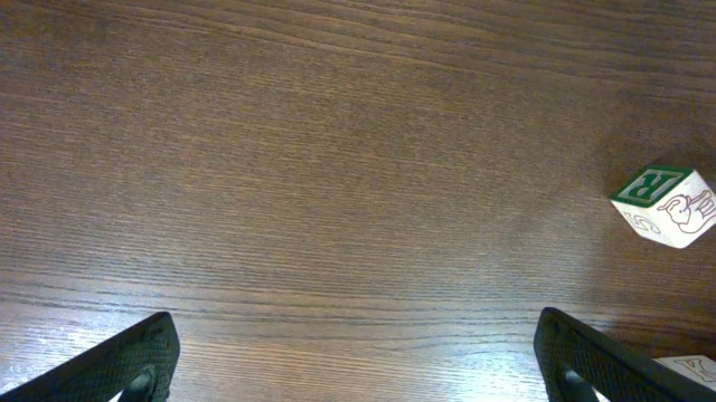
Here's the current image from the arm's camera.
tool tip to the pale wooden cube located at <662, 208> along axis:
9.4 centimetres
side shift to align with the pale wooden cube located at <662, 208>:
right 15.7 centimetres
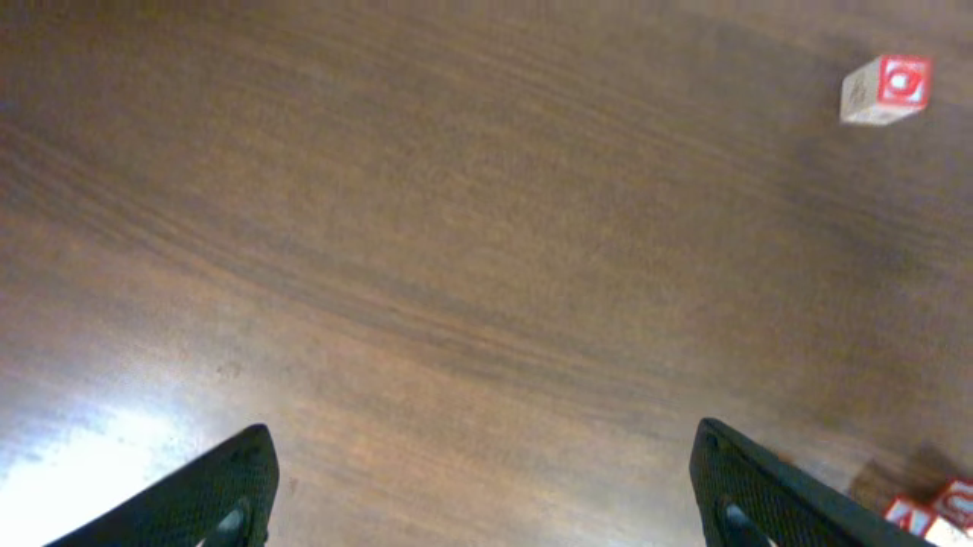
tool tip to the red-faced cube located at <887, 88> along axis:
24.3 centimetres
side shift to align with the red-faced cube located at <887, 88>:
right 24.0 centimetres
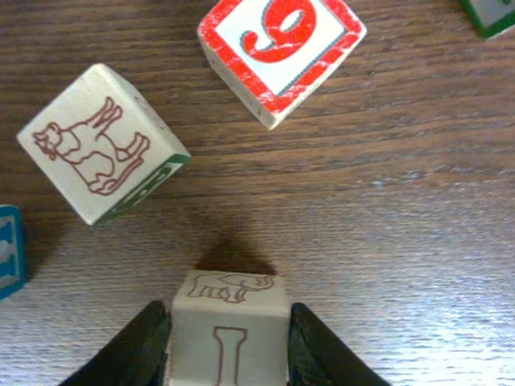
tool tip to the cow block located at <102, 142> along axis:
1.3 centimetres
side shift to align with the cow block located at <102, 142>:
left 3.1 centimetres
